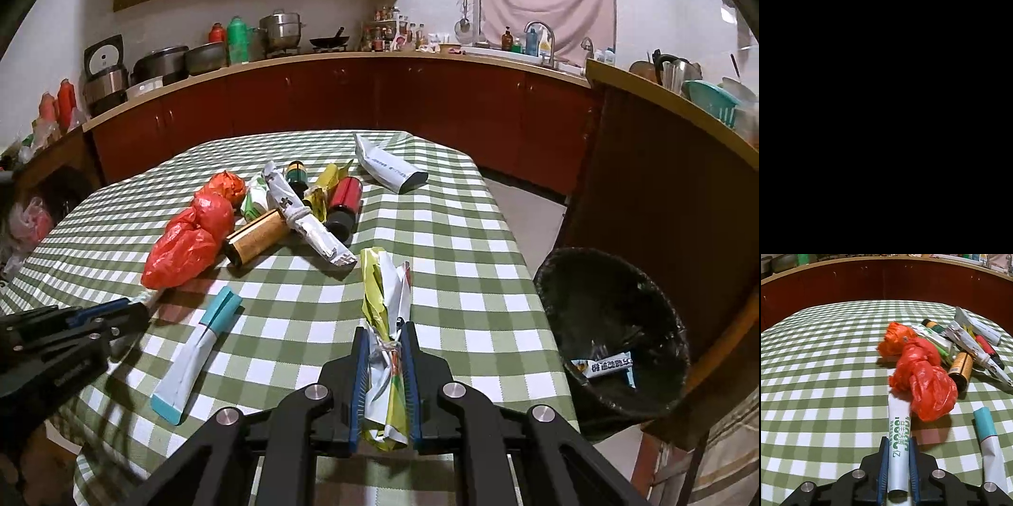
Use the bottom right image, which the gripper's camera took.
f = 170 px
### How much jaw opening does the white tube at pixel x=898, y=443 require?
around 1.3 centimeters

